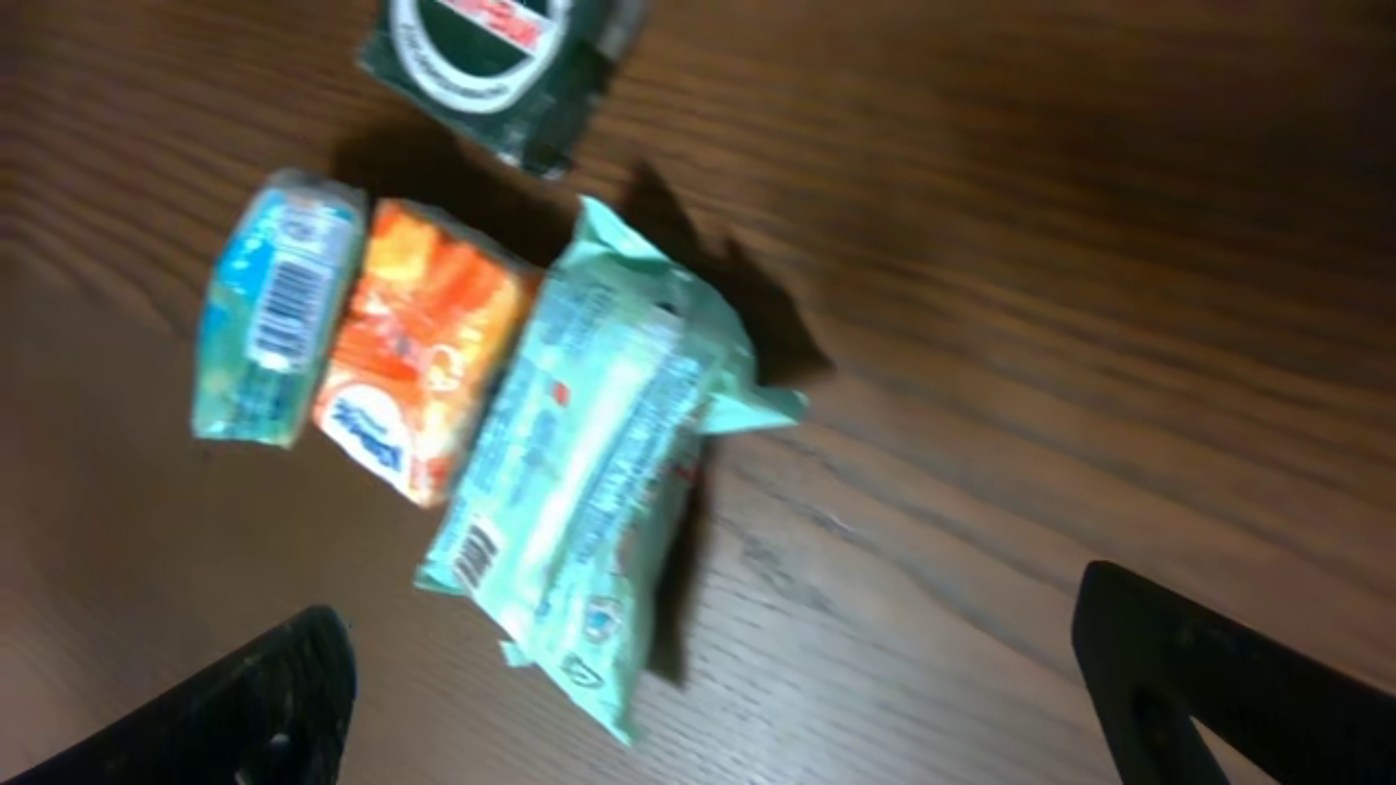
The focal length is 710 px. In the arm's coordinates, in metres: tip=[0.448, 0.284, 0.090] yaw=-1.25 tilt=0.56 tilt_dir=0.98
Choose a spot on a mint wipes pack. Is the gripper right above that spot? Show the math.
Mint wipes pack: pixel (627, 382)
Going straight down, the gripper lands at: (825, 527)
Offset right in the image ≈ -0.041 m
Offset up in the image ≈ 0.037 m
Image right, in the arm's axes = (cos(yaw), sin(yaw)) = (cos(-1.25), sin(-1.25)) = (0.315, -0.949)
Image up, in the arm's axes = (-sin(yaw), cos(yaw)) = (0.949, 0.315)
Move = offset right · image right + offset up · image up = -0.041 · (0.315, -0.949) + 0.037 · (0.949, 0.315) = (0.022, 0.051) m
New position = tip + move = (0.448, 0.284) + (0.022, 0.051) = (0.470, 0.335) m
Length of the move = √(0.022² + 0.051²) = 0.056 m
Lined up (within 0.02 m)? 0.056 ≥ 0.02, so no
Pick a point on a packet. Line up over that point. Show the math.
Packet: pixel (289, 262)
Going straight down, the gripper lands at: (825, 527)
Offset right in the image ≈ -0.136 m
Offset up in the image ≈ 0.069 m
Image right, in the arm's axes = (cos(yaw), sin(yaw)) = (cos(-1.25), sin(-1.25)) = (0.315, -0.949)
Image up, in the arm's axes = (-sin(yaw), cos(yaw)) = (0.949, 0.315)
Move = offset right · image right + offset up · image up = -0.136 · (0.315, -0.949) + 0.069 · (0.949, 0.315) = (0.023, 0.151) m
New position = tip + move = (0.448, 0.284) + (0.023, 0.151) = (0.471, 0.435) m
Length of the move = √(0.023² + 0.151²) = 0.153 m
Lined up before moving (within 0.02 m)? 0.153 ≥ 0.02, so no
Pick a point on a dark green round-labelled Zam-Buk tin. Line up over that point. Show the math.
Dark green round-labelled Zam-Buk tin: pixel (502, 64)
Going straight down, the gripper lands at: (825, 527)
Offset right in the image ≈ -0.080 m
Offset up in the image ≈ 0.121 m
Image right, in the arm's axes = (cos(yaw), sin(yaw)) = (cos(-1.25), sin(-1.25)) = (0.315, -0.949)
Image up, in the arm's axes = (-sin(yaw), cos(yaw)) = (0.949, 0.315)
Move = offset right · image right + offset up · image up = -0.080 · (0.315, -0.949) + 0.121 · (0.949, 0.315) = (0.090, 0.114) m
New position = tip + move = (0.448, 0.284) + (0.090, 0.114) = (0.538, 0.398) m
Length of the move = √(0.090² + 0.114²) = 0.145 m
Lined up before moving (within 0.02 m)? 0.145 ≥ 0.02, so no
